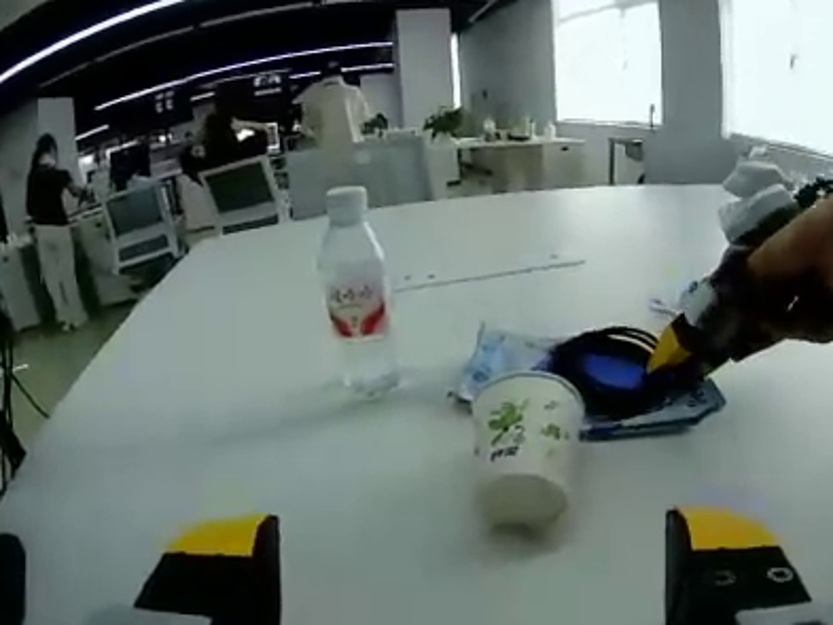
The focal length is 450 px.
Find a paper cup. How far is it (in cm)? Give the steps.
Position in the image: (528, 412)
Edges: (475, 450), (575, 450)
Size in pixels = 575 - 475 = 100 px
Actual size ≈ 5.7 cm
Depth = focal length * actual size / size in pixels = 450 * 5.7 / 100 = 25.6 cm
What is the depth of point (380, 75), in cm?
558.6
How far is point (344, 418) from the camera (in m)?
0.351
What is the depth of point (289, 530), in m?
0.245
